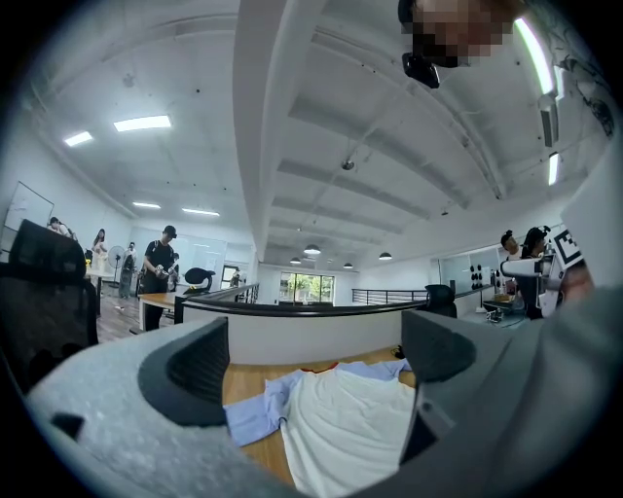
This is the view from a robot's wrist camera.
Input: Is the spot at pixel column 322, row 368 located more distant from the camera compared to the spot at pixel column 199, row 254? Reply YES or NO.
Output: NO.
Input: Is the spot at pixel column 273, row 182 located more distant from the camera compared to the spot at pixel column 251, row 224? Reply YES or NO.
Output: YES.
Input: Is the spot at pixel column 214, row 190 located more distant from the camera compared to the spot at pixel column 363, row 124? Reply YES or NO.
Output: YES.
